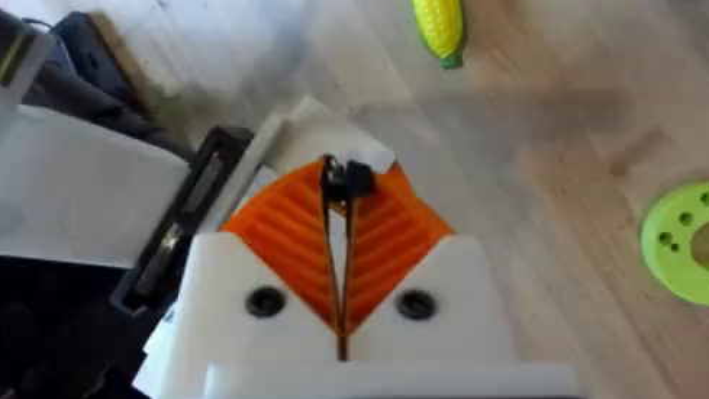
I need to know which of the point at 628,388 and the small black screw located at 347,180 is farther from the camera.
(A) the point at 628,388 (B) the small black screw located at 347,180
(A) the point at 628,388
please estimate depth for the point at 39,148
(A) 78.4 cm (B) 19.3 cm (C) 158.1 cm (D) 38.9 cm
(B) 19.3 cm
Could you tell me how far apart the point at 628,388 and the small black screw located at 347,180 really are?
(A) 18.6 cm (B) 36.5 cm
(B) 36.5 cm
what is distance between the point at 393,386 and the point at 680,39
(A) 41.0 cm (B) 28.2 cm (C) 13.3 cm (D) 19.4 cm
(A) 41.0 cm
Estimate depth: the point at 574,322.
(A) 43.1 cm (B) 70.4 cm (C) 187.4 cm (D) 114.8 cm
(A) 43.1 cm
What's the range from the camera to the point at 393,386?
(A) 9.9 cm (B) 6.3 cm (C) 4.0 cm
(A) 9.9 cm
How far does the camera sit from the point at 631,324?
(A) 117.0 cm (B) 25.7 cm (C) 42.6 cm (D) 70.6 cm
(C) 42.6 cm
